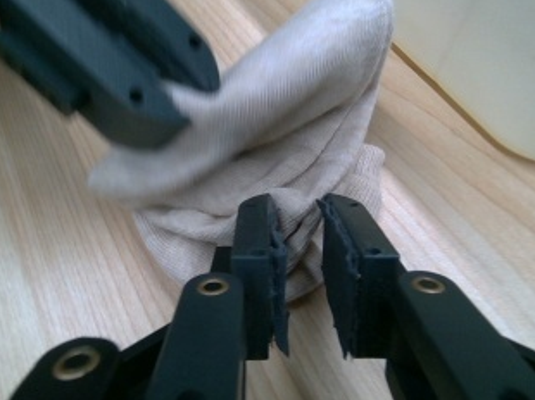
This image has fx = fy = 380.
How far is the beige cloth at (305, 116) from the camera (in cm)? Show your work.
Physical span ≈ 8.6 cm
Endpoints: (165, 270), (391, 23)
Span in pixels = sqrt((391 - 165)^2 + (270 - 23)^2) = 335 px
Distance from the camera = focal length * physical span / span in pixels = 380 * 8.6 / 335 = 9.8 cm
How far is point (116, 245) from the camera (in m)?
0.116
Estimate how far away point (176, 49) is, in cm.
8.0
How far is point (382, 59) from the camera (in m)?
0.087
